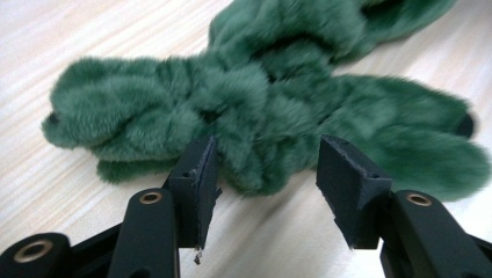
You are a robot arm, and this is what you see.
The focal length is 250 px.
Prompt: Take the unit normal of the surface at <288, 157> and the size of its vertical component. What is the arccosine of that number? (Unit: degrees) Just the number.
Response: 40

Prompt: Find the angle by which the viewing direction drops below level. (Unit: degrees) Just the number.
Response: 62

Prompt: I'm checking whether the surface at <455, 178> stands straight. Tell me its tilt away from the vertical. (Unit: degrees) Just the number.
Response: 59

